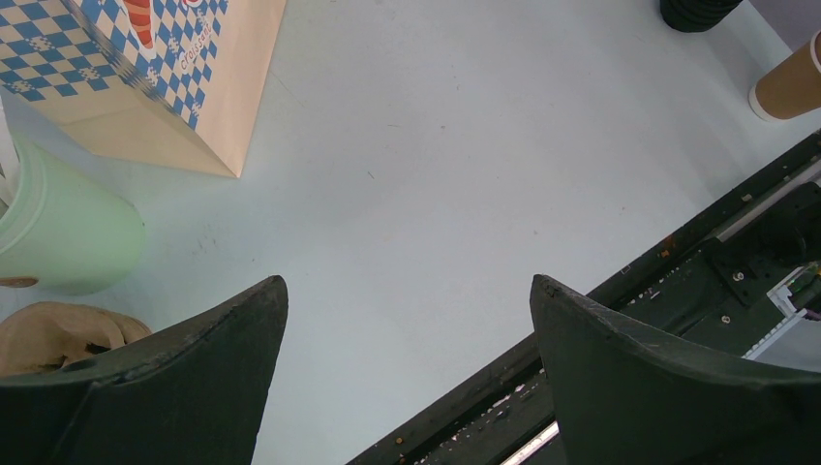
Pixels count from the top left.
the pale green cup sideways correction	Left 0.258 m.
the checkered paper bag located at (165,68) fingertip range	0.264 m.
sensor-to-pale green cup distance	0.310 m.
